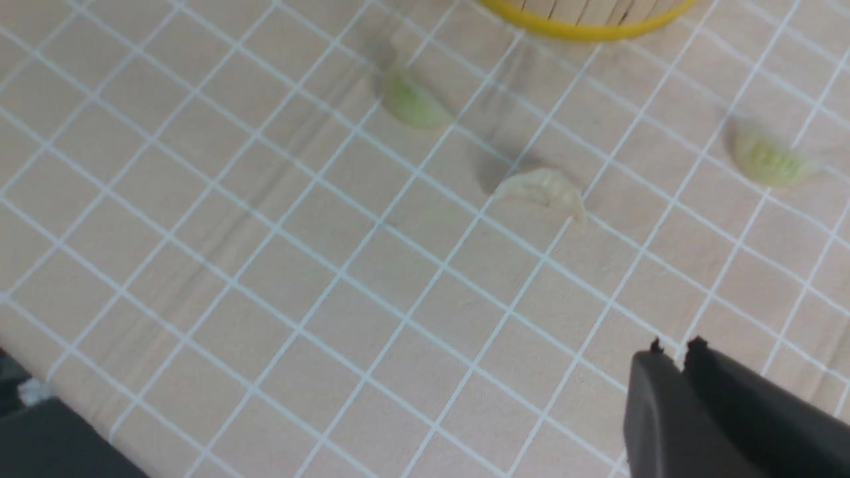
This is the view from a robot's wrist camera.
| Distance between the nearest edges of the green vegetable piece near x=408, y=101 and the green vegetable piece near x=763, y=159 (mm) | 184 mm |
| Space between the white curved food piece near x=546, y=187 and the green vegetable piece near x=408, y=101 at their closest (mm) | 57 mm |
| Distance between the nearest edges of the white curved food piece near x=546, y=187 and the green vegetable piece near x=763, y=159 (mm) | 108 mm |
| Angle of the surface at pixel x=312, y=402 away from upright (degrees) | 90° |
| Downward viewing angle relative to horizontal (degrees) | 74° |
